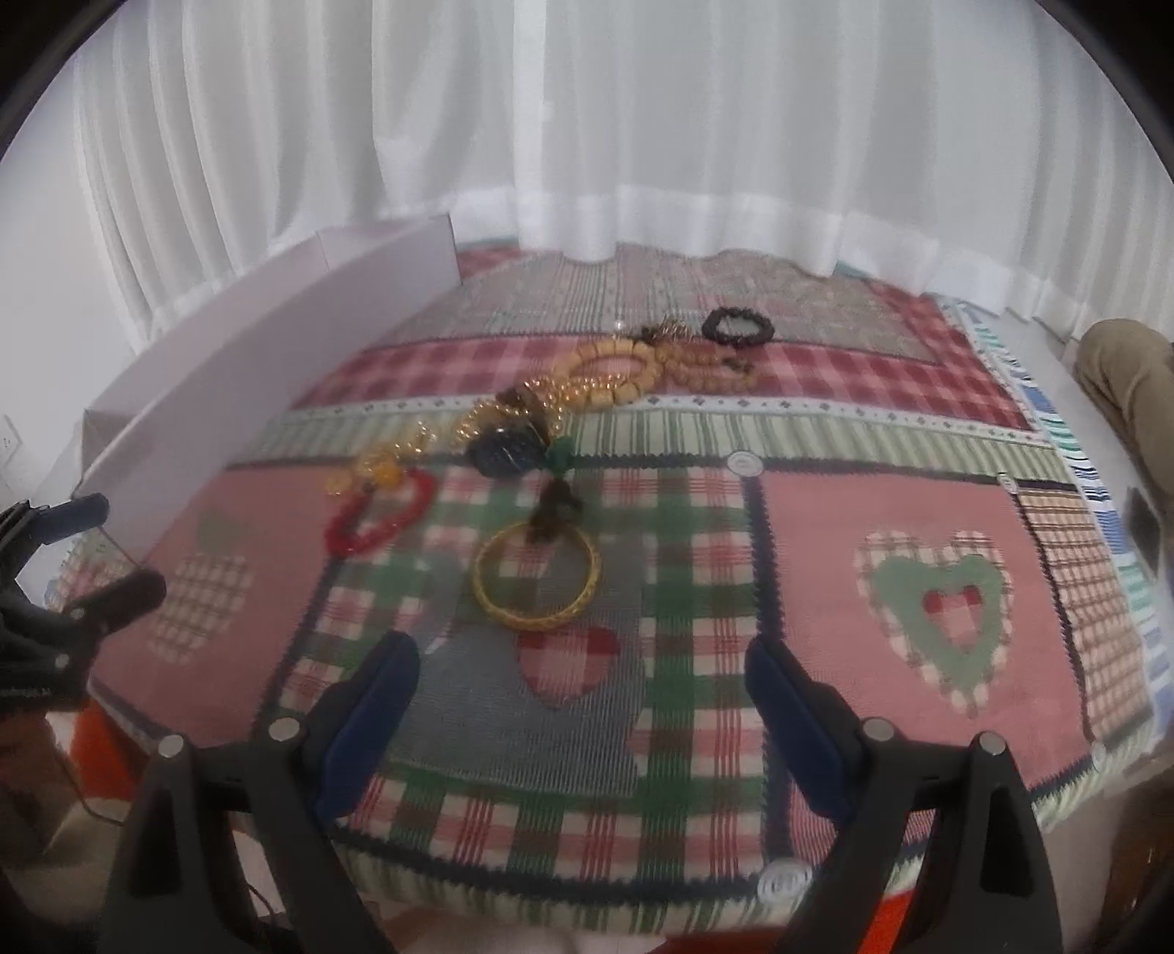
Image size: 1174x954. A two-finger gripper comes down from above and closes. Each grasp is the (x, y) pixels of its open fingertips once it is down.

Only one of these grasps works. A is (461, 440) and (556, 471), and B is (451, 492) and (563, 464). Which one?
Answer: A

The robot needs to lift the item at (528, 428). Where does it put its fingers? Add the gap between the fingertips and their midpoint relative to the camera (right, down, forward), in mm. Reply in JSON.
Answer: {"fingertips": [[460, 442], [561, 419]], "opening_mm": 70, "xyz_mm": [-46, -50, 295]}

